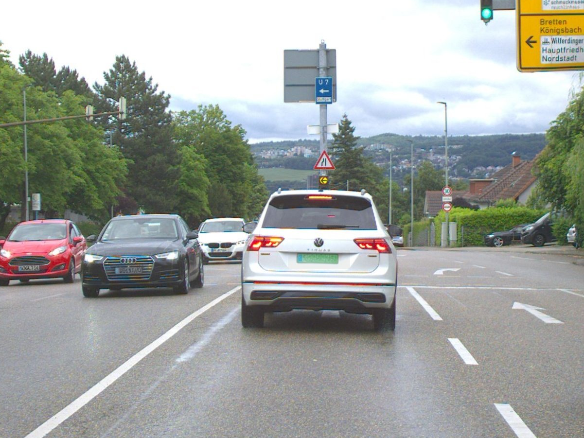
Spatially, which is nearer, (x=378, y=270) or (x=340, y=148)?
(x=378, y=270)

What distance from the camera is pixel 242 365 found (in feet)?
50.9

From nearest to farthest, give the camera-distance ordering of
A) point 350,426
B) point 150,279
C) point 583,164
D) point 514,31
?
point 350,426, point 150,279, point 514,31, point 583,164

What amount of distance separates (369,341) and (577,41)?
19.8 meters

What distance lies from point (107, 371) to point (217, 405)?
3.01 metres

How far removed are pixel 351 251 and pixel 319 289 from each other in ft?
1.85

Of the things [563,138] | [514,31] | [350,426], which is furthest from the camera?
[563,138]

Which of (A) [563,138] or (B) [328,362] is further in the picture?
(A) [563,138]

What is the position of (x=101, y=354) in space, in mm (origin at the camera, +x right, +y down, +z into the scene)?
(-1927, 1359, 16827)

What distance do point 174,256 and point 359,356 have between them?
40.3 ft

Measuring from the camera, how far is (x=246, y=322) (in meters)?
21.0

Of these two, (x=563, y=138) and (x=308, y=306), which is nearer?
(x=308, y=306)

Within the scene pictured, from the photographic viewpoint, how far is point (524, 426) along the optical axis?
37.9ft

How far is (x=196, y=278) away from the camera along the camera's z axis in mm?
28799

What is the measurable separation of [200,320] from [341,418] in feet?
30.9

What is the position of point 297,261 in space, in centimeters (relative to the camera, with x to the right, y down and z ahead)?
(6, 48, 1871)

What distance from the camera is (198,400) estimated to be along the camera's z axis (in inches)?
508

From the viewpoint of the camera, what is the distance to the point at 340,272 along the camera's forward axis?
61.3 feet

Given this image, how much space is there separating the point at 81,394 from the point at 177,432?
2312mm

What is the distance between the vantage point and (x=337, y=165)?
63052mm

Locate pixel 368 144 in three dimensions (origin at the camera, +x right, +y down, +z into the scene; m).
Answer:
(2.91, -2.82, 63.19)

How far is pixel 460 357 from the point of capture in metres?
16.3

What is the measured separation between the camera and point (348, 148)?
62.9 meters
